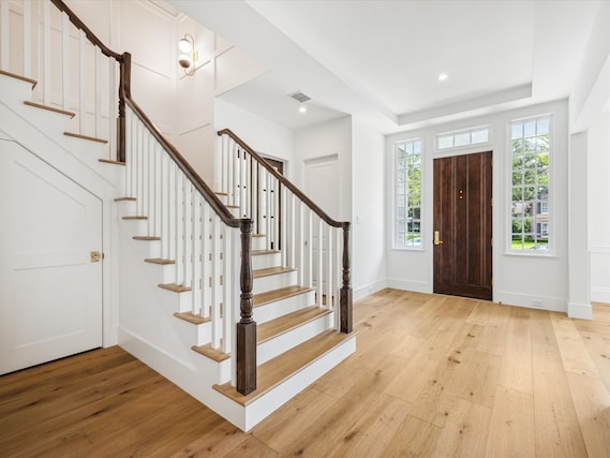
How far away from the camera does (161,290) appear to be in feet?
7.52

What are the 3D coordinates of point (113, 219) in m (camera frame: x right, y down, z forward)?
(-1.82, -0.09, 2.81)

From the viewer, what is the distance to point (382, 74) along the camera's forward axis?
141 inches

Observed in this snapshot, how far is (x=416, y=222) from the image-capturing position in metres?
5.03

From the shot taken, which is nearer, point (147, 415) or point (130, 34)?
point (147, 415)

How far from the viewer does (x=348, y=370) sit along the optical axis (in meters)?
2.37

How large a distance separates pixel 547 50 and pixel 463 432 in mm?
3323

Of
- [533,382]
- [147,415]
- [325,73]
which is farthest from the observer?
[325,73]

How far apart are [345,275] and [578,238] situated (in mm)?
3112

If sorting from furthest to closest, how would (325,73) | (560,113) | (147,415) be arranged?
(560,113), (325,73), (147,415)

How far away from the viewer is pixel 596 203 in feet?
13.8

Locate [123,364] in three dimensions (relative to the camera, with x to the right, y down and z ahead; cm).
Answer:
(-150, 112, 245)

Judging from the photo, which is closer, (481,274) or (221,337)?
(221,337)

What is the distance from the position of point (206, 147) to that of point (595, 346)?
15.7ft

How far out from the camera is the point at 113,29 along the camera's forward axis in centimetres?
394

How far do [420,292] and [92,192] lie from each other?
469cm

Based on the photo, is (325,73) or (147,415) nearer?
(147,415)

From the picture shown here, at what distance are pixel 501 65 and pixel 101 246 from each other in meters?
4.63

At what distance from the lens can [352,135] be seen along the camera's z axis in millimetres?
4342

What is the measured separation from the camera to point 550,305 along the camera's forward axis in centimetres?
389

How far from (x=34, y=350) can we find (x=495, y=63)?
17.2ft

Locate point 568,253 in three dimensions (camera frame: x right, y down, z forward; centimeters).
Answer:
(336, 31, 368)

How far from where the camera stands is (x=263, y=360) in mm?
2122
